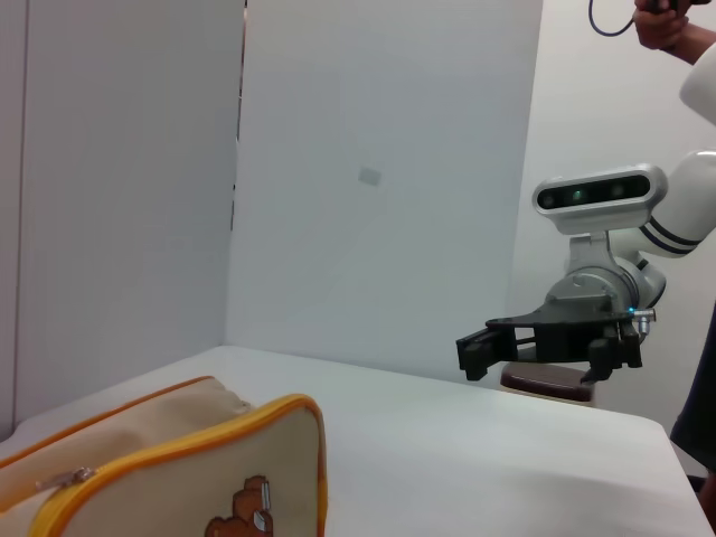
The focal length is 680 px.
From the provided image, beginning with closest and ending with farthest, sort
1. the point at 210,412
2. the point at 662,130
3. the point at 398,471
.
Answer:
the point at 210,412, the point at 398,471, the point at 662,130

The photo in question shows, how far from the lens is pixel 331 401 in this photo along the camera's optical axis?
0.789m

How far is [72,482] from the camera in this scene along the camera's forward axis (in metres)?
0.265

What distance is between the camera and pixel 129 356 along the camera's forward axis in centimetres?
80.2

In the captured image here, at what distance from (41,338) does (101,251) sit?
116 mm

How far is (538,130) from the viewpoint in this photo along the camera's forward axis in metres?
2.150

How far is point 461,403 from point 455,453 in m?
0.172

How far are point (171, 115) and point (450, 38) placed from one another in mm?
377

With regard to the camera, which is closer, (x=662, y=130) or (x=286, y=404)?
(x=286, y=404)

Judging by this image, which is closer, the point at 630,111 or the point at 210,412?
the point at 210,412

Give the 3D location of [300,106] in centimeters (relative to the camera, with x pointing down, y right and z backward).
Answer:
(-23.5, -7.1, -97.2)

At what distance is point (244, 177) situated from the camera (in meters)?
1.002

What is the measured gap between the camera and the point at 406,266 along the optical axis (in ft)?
3.104

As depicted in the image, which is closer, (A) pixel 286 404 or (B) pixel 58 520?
(B) pixel 58 520

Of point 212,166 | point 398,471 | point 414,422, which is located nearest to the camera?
point 398,471

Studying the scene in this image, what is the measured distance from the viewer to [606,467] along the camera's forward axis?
2.152 feet

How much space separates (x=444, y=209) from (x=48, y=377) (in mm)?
528

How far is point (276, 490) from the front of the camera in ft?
1.175

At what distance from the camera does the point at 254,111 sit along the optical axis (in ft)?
3.249

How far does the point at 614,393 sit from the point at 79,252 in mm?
1994

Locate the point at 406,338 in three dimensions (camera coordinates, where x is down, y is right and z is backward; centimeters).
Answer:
(9.3, 7.9, -95.2)

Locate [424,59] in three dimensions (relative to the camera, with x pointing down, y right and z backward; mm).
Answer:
(-285, 99, -920)

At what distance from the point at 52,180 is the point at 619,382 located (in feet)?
6.703
